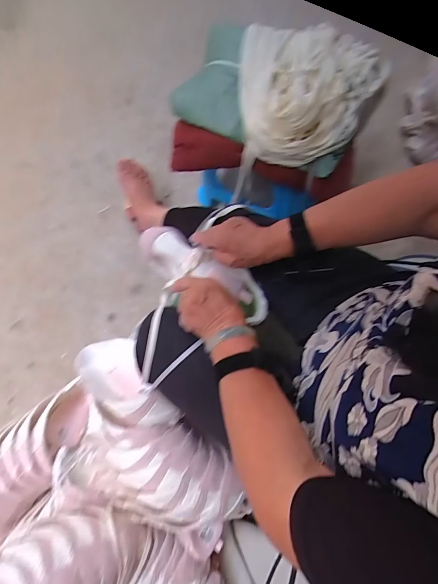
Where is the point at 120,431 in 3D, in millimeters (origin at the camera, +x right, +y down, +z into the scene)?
(-166, 236, 552)

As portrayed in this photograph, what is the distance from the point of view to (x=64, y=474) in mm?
672

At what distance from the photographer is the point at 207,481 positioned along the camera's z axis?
533 mm

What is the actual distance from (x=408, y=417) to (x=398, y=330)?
92 mm

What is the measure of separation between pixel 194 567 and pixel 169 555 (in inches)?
1.95

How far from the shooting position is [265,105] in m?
0.544

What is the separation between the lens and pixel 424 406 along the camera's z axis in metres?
0.214

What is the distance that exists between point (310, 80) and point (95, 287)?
2.316 feet

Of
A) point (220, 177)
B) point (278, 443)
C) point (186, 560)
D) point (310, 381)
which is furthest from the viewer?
point (220, 177)

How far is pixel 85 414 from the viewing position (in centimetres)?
77.7

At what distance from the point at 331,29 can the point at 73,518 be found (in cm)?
98.6

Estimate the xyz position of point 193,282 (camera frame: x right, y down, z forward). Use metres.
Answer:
(-0.035, -0.014, 0.453)

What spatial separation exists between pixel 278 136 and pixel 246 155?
0.247 feet

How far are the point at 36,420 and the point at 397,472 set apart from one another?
2.409 ft

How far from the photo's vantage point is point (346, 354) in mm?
362

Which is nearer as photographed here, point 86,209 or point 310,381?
point 310,381

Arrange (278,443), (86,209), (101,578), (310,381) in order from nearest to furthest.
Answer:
(278,443) < (310,381) < (101,578) < (86,209)

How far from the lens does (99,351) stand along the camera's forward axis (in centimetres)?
67.6

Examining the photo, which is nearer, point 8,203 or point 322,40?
point 322,40

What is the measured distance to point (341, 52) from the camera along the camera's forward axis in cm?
59.9

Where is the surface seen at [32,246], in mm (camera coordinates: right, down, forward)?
(-523, -127, 917)

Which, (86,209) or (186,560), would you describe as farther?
(86,209)

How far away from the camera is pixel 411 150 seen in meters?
0.915
